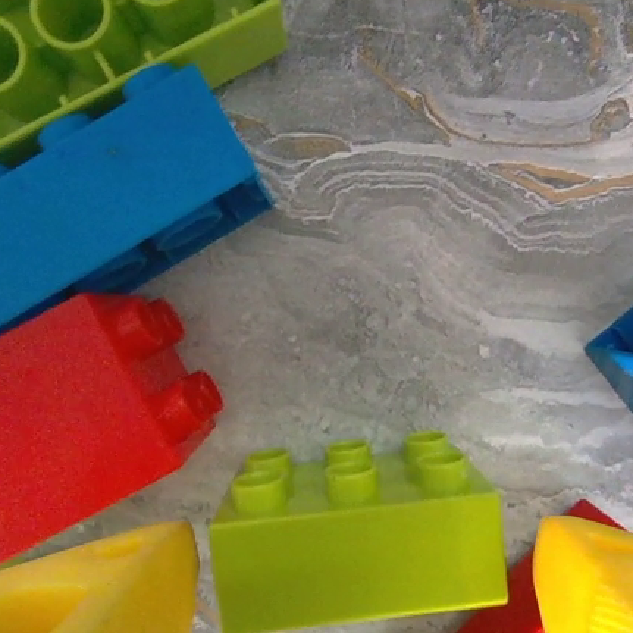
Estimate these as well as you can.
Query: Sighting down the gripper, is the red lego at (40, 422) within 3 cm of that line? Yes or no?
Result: no
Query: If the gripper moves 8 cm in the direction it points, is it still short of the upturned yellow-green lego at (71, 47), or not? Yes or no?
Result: no
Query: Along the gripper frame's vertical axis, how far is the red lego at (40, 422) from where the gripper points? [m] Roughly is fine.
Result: In the gripper frame, the vertical correction needed to align with the red lego at (40, 422) is 0.02 m up.
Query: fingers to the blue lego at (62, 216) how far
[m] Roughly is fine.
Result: My estimate: 0.07 m.
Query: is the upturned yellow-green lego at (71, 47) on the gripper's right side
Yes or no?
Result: no
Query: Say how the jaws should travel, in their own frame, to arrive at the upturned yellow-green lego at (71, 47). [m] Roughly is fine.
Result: You'd move 0.05 m left, 0.07 m up and 0.04 m forward.
